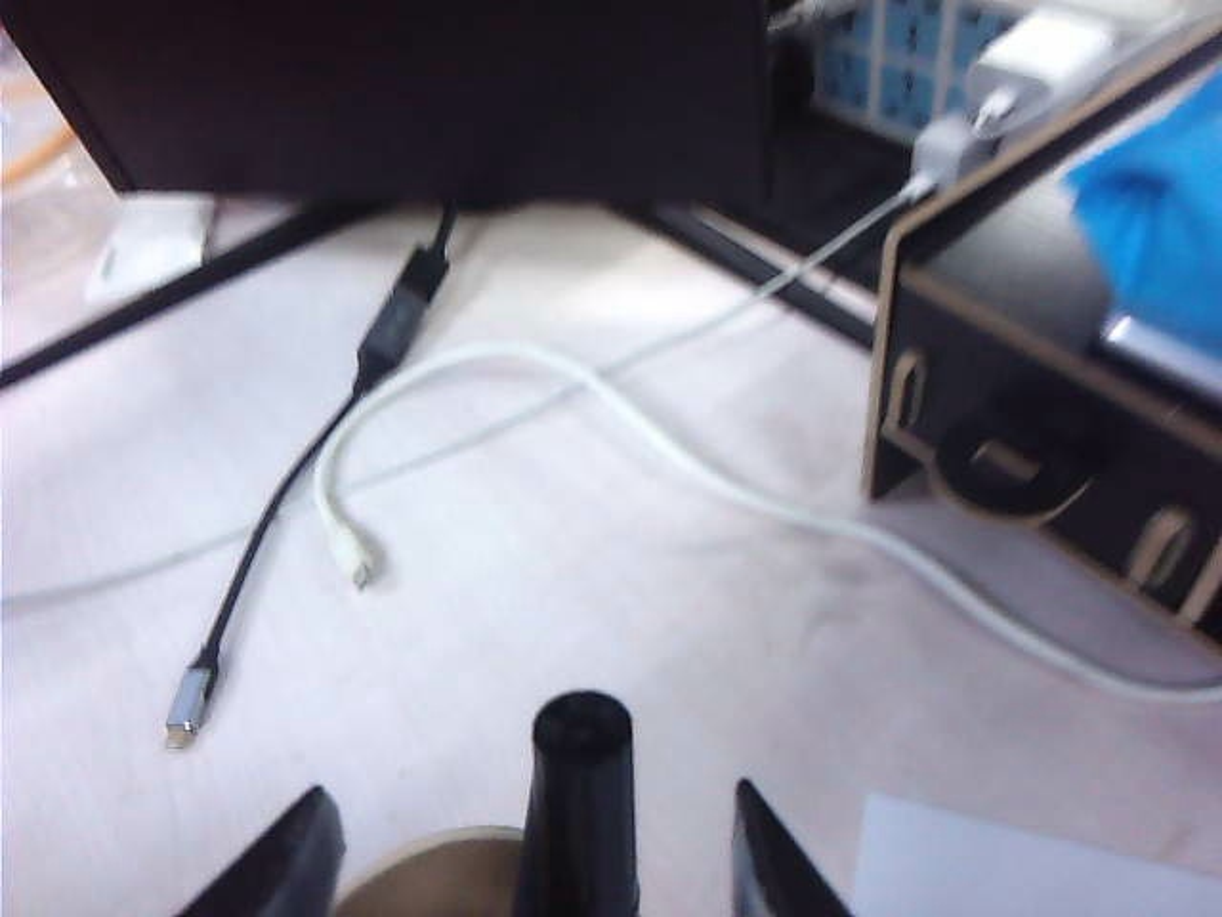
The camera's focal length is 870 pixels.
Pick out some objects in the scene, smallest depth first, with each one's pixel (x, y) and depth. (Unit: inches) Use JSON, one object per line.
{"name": "brown round object", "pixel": [466, 872], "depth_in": 7.0}
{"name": "blue cloth", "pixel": [1148, 207], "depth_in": 7.9}
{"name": "black wooden box", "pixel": [993, 379], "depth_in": 9.5}
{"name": "white paper", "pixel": [915, 860], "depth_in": 9.6}
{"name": "white USB cable", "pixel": [350, 551], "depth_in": 13.2}
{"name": "white power adapter", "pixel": [1053, 60], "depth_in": 14.1}
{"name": "black monitor", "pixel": [468, 102], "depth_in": 15.1}
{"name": "black adapter cable", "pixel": [386, 342], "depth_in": 16.3}
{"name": "white power adapter", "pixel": [948, 149], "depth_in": 16.9}

